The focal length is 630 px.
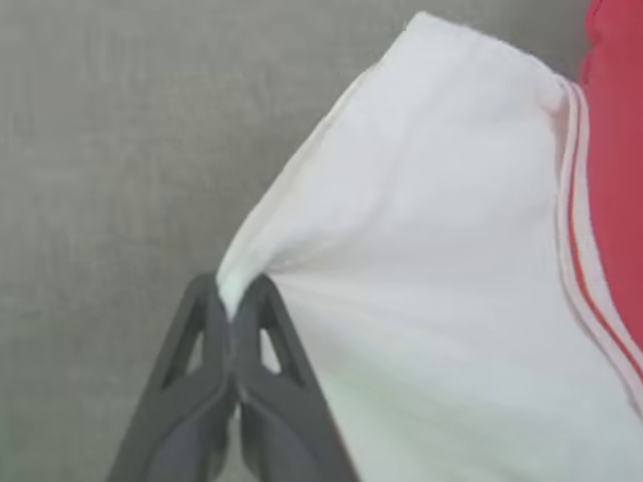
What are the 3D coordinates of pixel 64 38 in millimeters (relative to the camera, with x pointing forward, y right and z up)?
(297, -128, 102)

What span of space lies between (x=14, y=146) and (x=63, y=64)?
0.176 ft

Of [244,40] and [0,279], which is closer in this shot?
[0,279]

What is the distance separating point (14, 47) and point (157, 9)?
76 mm

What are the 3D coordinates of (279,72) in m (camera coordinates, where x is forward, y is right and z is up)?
(0.305, -0.021, 0.083)

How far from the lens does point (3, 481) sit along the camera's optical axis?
0.196 m

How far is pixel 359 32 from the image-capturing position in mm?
330

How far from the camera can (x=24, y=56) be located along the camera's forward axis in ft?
0.942

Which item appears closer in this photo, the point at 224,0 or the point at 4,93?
the point at 4,93

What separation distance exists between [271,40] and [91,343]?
0.179 meters

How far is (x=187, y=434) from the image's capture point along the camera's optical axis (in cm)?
7.2

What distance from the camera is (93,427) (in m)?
0.209

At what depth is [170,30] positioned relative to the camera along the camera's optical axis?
31.1cm

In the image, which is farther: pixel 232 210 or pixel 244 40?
pixel 244 40

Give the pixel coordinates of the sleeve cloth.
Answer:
(433, 307)

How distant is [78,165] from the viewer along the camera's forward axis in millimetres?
258

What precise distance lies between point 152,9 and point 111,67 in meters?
0.048

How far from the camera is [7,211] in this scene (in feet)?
0.794
